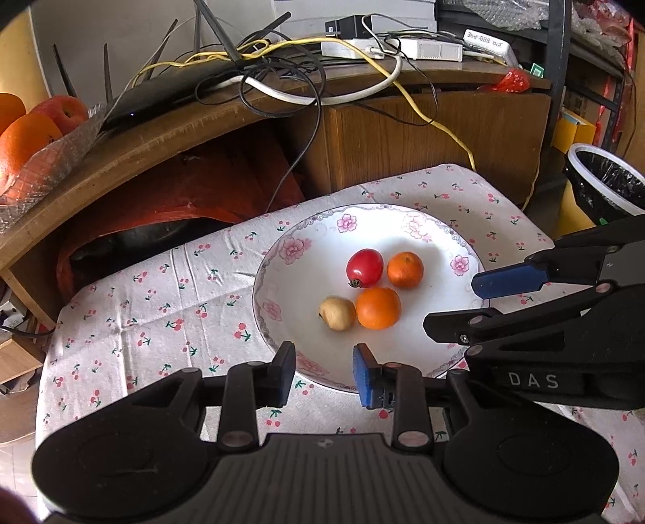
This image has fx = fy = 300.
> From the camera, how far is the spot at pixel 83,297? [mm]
274 mm
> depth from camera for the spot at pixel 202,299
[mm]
265 mm
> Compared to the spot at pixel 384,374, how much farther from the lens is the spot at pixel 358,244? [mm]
173 mm
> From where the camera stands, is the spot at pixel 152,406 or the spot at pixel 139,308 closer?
the spot at pixel 152,406
